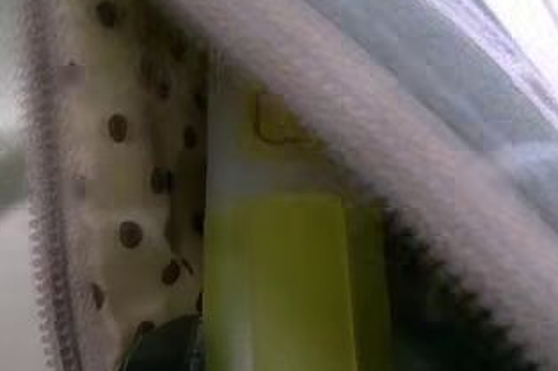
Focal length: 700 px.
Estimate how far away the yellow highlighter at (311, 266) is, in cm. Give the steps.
Physical span ≈ 2.2 cm
Edges: (206, 269), (383, 265)
Span in pixels = sqrt((383 - 206)^2 + (269 - 265)^2) = 177 px
Depth = focal length * physical span / span in pixels = 700 * 2.2 / 177 = 8.7 cm
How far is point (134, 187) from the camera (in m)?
0.096
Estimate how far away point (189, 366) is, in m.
0.082
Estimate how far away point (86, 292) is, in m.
0.092
